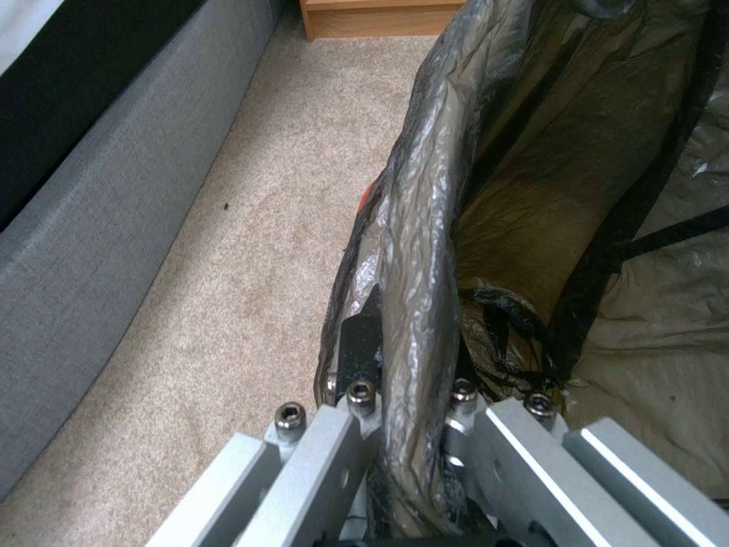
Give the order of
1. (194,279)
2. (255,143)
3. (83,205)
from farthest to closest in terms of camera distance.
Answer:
(255,143), (194,279), (83,205)

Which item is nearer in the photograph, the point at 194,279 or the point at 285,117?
the point at 194,279

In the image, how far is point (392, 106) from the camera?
2.693ft

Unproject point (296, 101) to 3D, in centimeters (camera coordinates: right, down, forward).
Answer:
(-15.4, -31.7, 88.2)

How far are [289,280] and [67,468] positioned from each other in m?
0.387

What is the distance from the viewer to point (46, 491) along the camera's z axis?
1.734 ft

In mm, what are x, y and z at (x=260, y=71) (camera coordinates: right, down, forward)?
(-261, -403, 960)

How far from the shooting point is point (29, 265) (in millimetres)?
481

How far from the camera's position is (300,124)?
0.842m

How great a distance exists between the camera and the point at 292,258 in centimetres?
66.8

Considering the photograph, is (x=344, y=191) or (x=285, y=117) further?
(x=285, y=117)

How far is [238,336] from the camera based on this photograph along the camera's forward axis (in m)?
0.608

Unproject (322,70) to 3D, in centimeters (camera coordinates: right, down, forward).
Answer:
(-9.6, -39.2, 92.7)

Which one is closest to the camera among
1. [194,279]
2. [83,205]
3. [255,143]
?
[83,205]

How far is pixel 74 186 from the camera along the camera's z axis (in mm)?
524

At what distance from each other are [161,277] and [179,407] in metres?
0.223

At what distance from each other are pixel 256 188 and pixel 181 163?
0.146 metres

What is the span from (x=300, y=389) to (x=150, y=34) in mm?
517

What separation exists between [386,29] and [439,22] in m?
0.138

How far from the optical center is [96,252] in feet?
1.856

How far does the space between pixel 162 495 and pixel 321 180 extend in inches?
19.20

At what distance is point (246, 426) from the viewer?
0.530 m
